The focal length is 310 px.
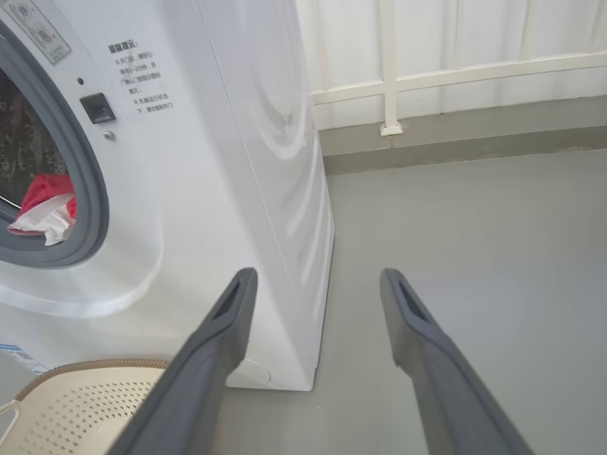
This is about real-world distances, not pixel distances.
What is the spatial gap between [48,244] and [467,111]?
1153 mm

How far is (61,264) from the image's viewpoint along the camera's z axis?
1.231ft

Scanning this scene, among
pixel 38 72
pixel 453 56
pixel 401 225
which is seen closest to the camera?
pixel 38 72

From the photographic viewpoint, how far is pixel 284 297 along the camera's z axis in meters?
0.359

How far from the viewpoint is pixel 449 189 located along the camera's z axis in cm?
83.7

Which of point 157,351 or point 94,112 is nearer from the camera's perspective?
point 94,112

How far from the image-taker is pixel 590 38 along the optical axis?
2.635 ft

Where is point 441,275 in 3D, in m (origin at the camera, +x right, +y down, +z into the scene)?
(0.272, 0.095, 0.609)

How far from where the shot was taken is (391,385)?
1.507ft

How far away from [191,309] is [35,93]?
249 mm

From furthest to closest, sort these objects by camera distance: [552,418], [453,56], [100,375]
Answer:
[453,56]
[100,375]
[552,418]

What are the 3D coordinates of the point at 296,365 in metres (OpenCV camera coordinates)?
(-0.009, 0.182, 0.408)

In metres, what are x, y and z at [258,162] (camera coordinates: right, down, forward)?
(-0.045, -0.064, 0.307)

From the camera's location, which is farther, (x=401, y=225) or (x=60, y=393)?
(x=401, y=225)

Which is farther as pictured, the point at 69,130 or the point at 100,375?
the point at 100,375

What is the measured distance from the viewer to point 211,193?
0.832 feet

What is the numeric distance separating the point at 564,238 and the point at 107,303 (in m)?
0.817

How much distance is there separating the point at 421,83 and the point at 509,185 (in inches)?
15.05

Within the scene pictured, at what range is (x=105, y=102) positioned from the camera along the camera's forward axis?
0.237 metres

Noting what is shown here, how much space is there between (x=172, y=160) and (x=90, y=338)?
0.360 meters

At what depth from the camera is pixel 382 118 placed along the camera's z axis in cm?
102.0

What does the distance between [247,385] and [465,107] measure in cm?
104.8

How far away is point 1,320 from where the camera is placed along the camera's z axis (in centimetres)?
46.1
